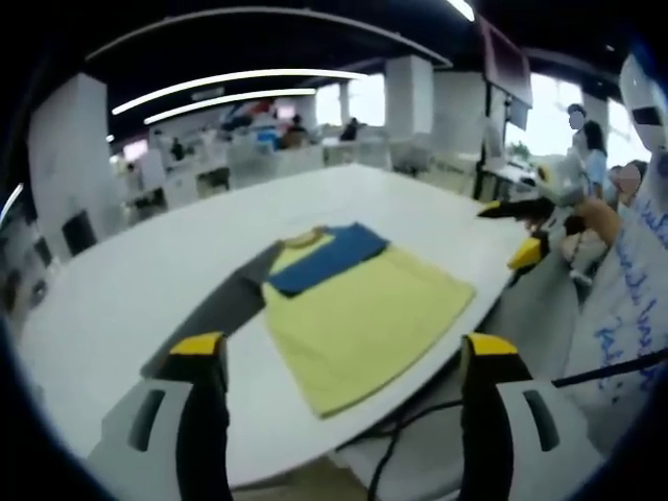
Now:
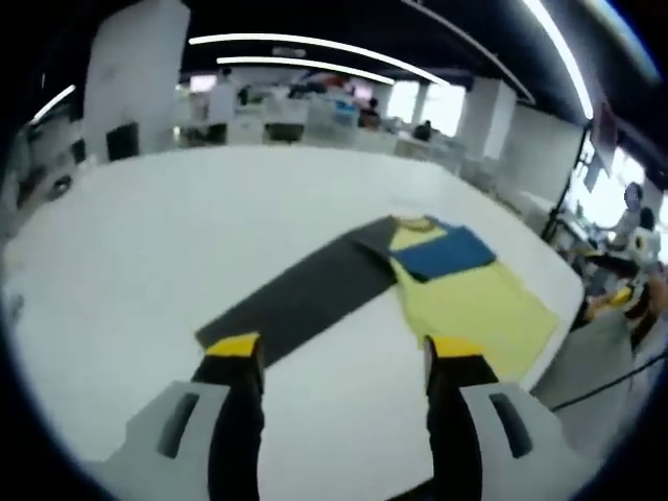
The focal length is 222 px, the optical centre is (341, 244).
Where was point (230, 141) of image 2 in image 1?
[169, 203]
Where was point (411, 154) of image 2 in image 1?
[340, 158]
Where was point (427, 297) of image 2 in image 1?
[295, 312]
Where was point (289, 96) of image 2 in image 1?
[216, 139]
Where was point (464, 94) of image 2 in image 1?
[383, 80]
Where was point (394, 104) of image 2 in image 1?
[320, 112]
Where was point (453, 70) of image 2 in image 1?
[365, 61]
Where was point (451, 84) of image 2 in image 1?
[368, 74]
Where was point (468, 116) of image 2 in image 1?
[390, 100]
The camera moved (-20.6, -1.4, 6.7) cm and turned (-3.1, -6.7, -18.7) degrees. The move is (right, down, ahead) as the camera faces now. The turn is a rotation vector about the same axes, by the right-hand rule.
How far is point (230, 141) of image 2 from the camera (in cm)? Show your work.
Same point in image 1: (169, 203)
Lens distortion: too large to triangulate
Depth by eye ~ 188.2 cm
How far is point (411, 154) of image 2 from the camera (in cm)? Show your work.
Same point in image 1: (340, 158)
Lens distortion: too large to triangulate
Depth by eye ~ 256.4 cm
